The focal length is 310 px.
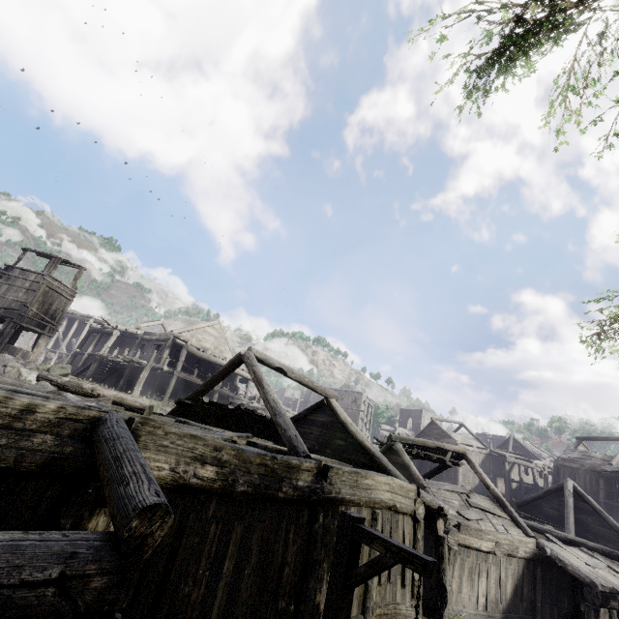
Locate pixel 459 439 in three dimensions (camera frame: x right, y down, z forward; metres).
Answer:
(19.57, 16.93, 40.28)

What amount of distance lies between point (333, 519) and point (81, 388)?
9449mm

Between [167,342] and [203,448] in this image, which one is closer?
[203,448]

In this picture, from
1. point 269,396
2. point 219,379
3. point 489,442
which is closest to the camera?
point 269,396

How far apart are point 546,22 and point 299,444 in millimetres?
8296

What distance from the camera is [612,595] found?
40.5 feet

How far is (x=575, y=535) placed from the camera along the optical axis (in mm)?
20219

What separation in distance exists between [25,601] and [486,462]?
1896 inches

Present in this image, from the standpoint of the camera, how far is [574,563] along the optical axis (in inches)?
517

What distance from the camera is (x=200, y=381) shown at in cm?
2550

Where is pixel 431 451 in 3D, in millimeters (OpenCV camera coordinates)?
(7431, 8605, 18797)

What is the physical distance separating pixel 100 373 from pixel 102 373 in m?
0.34

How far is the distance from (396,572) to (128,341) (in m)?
28.5

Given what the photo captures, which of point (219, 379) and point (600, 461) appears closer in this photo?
point (219, 379)

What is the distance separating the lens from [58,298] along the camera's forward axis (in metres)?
25.1

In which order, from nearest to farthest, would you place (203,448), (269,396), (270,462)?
1. (203,448)
2. (270,462)
3. (269,396)

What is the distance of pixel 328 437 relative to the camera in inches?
516

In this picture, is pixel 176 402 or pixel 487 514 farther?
pixel 487 514

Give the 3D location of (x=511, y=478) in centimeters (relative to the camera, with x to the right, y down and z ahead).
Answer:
(2596, 2173, 3984)

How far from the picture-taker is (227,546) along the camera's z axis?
541 centimetres

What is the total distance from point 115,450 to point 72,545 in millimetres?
1136

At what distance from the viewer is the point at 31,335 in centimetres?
5262

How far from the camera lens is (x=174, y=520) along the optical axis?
4887 millimetres
